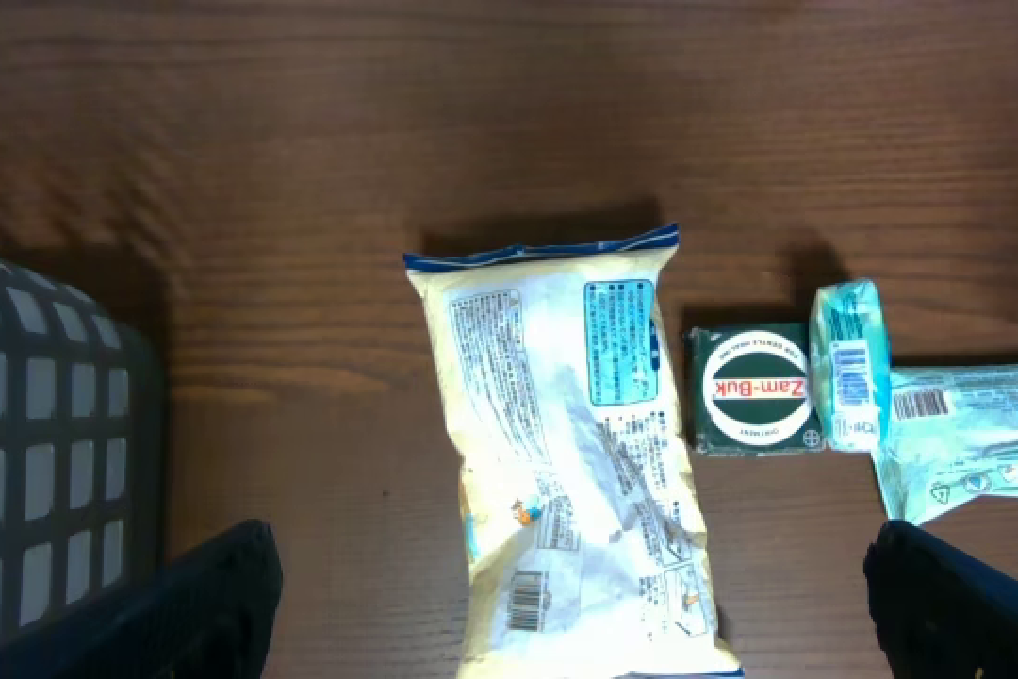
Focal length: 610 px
* **width across the green Zam-Buk box:** 0.055m.
* **the grey basket-the green Zam-Buk box closer to camera:** The grey basket.
* **point-to-point distance the grey basket seen at (x=63, y=389)–the green Zam-Buk box seen at (x=755, y=414):** 0.293m.
